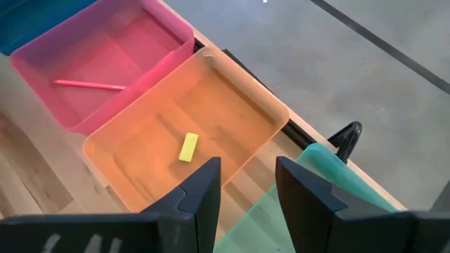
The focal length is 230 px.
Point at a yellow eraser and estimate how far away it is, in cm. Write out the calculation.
Pixel: (188, 147)
Edges: (184, 161), (193, 133)
Size in the image = sqrt((193 - 184)^2 + (161 - 133)^2) = 29 px
Actual size ≈ 4.8 cm
Depth = focal length * actual size / size in the image = 230 * 4.8 / 29 = 38.1 cm
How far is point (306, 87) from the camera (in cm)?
140.7
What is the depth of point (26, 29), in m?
0.459
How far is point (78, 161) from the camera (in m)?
0.373
